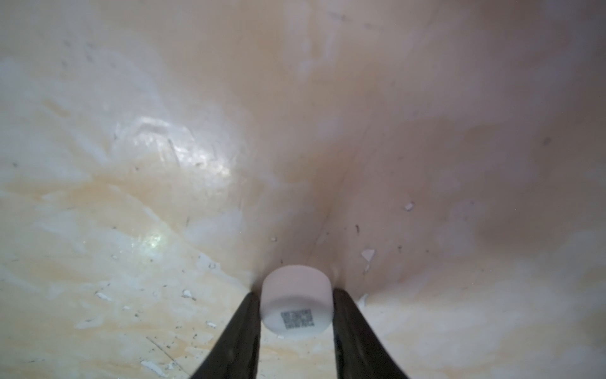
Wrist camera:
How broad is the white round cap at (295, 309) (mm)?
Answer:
I'd estimate 28 millimeters.
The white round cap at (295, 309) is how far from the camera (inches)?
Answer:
Somewhere near 3.2 inches.
